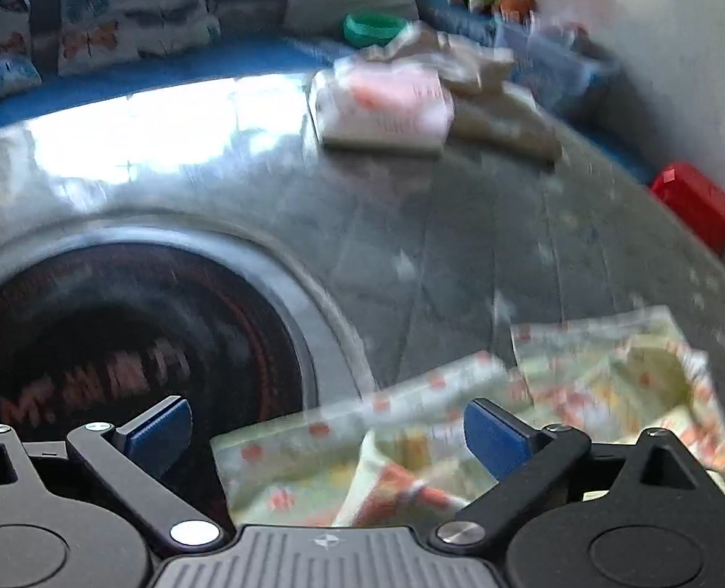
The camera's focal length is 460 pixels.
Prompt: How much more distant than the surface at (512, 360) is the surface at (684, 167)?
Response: The gap is 871 mm.

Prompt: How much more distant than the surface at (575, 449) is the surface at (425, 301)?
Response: The gap is 203 mm.

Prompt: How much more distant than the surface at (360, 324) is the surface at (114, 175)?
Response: The gap is 55 mm.

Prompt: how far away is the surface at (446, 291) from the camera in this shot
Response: The depth is 299 mm.

